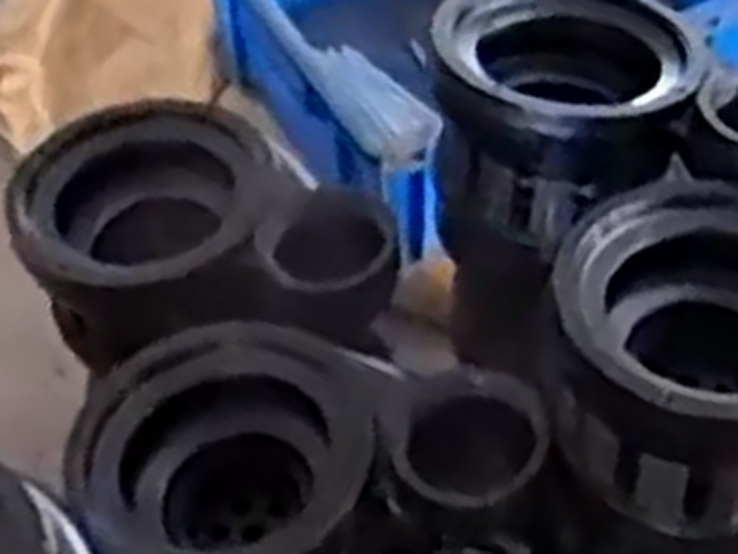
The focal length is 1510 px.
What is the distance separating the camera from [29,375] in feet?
3.625

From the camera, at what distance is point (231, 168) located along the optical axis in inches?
34.71

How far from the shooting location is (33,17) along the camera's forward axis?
4.259 ft

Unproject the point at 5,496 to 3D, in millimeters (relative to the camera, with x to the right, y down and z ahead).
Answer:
(-144, 88, 638)

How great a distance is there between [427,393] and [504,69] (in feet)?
0.680

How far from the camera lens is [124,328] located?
859 mm

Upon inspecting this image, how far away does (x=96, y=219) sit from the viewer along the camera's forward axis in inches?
34.40

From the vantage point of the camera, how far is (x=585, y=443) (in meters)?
0.685

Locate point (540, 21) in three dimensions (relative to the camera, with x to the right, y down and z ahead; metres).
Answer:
(0.095, -0.143, 0.836)

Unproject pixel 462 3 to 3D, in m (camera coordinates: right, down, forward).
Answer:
(0.050, -0.148, 0.815)

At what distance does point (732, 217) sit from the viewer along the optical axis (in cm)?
69.3

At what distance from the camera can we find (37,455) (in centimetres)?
107.8

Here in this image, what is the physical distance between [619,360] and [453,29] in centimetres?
24.7

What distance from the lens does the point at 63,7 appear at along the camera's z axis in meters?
1.263
